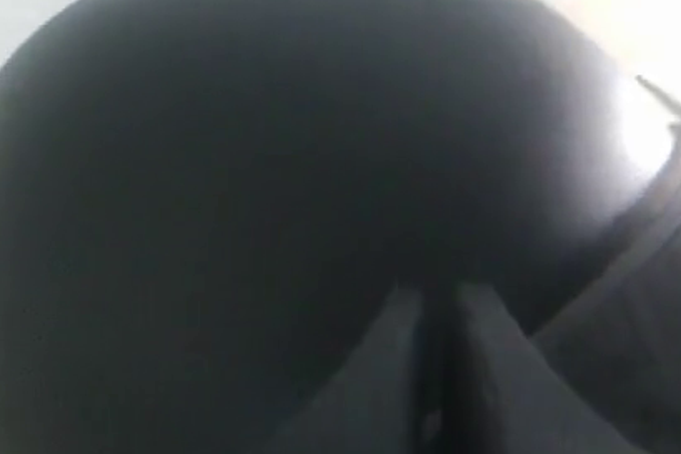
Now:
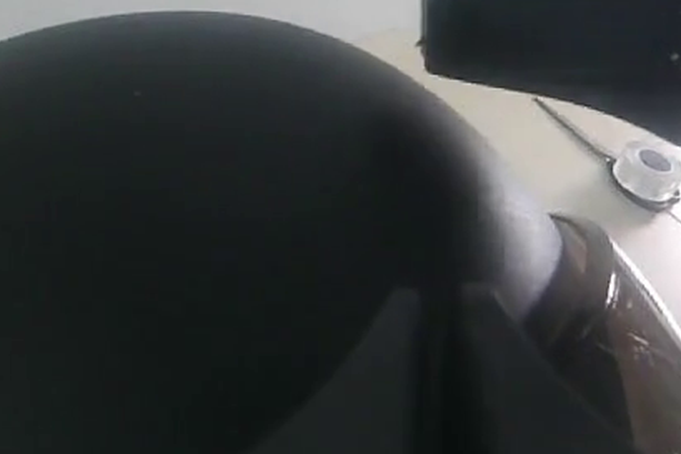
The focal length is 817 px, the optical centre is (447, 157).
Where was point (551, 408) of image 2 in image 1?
on the gripper
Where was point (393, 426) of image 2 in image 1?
on the gripper
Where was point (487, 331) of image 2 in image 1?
on the gripper
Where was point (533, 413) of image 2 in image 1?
on the gripper
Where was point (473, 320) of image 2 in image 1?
on the gripper
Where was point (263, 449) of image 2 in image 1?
on the gripper
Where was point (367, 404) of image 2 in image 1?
on the gripper
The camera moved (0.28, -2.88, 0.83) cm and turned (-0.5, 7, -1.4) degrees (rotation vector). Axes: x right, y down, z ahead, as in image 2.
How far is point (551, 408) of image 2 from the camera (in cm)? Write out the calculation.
In image 1: it moves with the camera, so can't triangulate
Depth by eye ≈ 8.2 cm
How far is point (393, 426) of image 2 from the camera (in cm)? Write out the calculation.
In image 1: it moves with the camera, so can't triangulate
Depth by eye ≈ 7.7 cm
